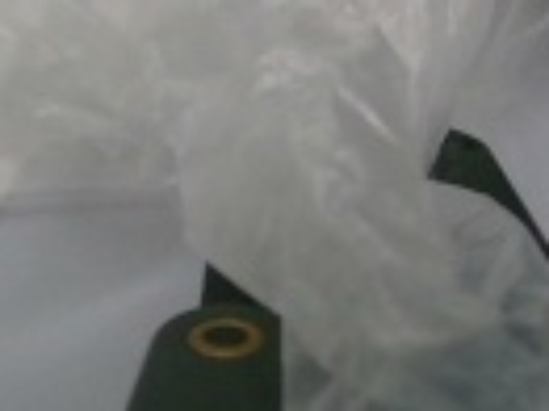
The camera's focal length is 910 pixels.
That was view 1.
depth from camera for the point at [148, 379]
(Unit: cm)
7.3 cm
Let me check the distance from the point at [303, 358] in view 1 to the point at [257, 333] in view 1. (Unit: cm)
0.5 cm
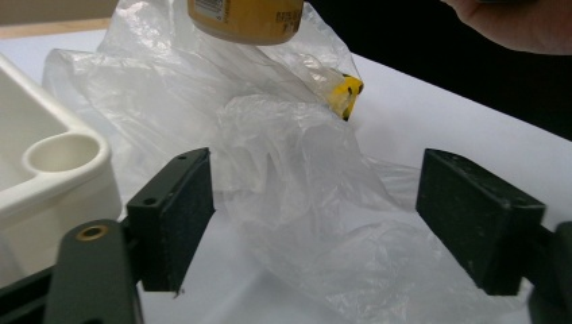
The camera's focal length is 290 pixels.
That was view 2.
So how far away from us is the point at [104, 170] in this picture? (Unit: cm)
7.8 cm
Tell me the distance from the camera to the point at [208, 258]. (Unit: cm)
14.4 cm
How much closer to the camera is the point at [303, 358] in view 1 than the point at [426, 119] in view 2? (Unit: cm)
21.9 cm
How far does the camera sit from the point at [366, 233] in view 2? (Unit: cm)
16.7 cm
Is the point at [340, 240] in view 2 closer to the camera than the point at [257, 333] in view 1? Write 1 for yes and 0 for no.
0
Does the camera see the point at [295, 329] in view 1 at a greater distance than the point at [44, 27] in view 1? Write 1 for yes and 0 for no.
0
